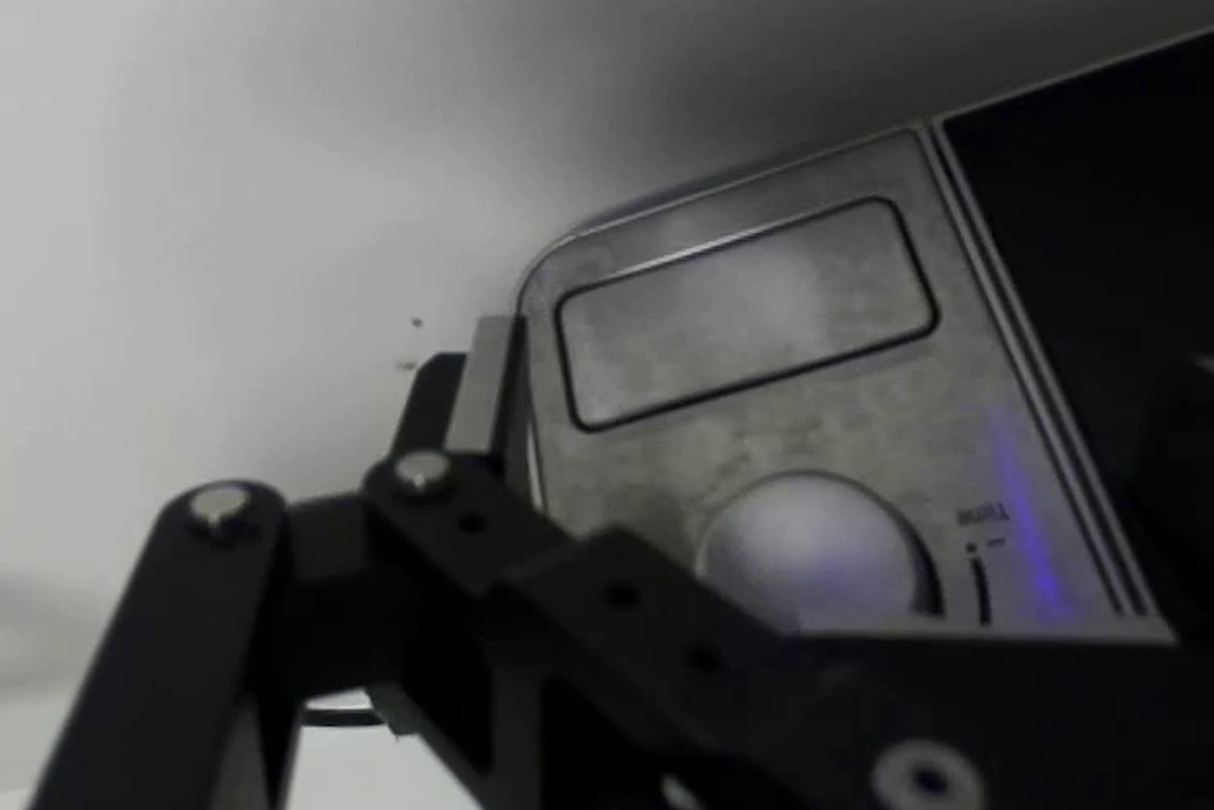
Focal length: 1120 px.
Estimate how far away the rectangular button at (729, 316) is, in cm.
18.1
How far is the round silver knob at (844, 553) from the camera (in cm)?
14.8
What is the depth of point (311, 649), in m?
0.114
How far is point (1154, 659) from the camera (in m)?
0.091
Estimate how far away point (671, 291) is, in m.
0.190
